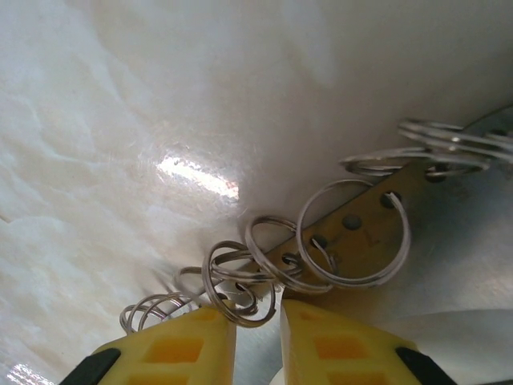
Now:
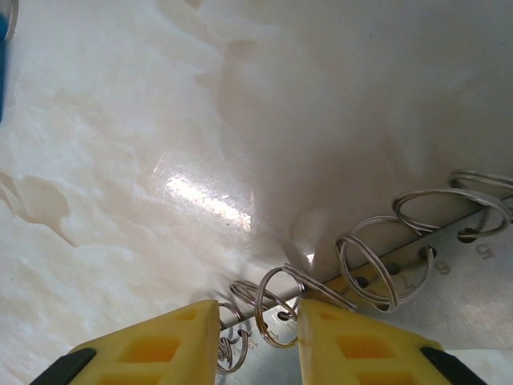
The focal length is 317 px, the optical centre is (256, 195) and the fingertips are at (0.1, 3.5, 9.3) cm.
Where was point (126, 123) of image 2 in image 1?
[12, 71]
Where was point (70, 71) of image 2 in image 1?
out of view
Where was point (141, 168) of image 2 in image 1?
[42, 121]
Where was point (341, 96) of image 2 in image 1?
out of view
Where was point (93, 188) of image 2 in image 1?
[5, 153]
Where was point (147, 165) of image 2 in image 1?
[47, 117]
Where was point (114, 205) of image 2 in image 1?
[29, 170]
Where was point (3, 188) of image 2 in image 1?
out of view
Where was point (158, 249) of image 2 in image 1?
[83, 215]
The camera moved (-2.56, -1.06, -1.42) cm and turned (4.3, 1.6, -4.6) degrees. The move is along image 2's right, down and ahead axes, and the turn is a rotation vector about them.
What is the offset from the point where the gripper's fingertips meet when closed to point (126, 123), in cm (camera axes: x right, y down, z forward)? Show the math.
Same point in image 1: (12, 71)
Lens distortion: small
With the camera's turn undone = (12, 71) rotated by (-4.3, -1.6, 4.6) degrees = (15, 76)
Disparity in x = 15 - 126 = -111 px
Pixels from centre = 15 - 256 = -241 px
Depth = (focal length * move right - pixels from centre * move ahead) / disparity = (317 * (-2.56) - (-241) * (-1.42)) / (-111) = (-811.52 - 342.22) / (-111) = -1153.74 / (-111) = 10.4 cm
Right of the camera = (x - centre x) * depth / focal length = (126 - 256) * 10.4 / 317 = -4.3 cm
Down from the camera = (y - centre y) * depth / focal length = (123 - 195) * 10.4 / 317 = -2.4 cm
Offset = (right, down, depth) - fingertips = (-4.3, -2.4, 10.4) - (0.1, 3.5, 9.3) = (-4.4, -5.9, 1.1) cm
Between the fingers? no
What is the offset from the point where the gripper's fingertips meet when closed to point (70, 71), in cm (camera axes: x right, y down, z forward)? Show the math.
Same point in image 1: out of view, so can't triangulate
Depth: about 10.2 cm
Right of the camera: about -6.1 cm
Down from the camera: about -4.1 cm
Offset = (right, down, depth) - fingertips = (-6.1, -4.1, 10.2) - (0.1, 3.5, 9.3) = (-6.2, -7.6, 0.9) cm
Between the fingers? no
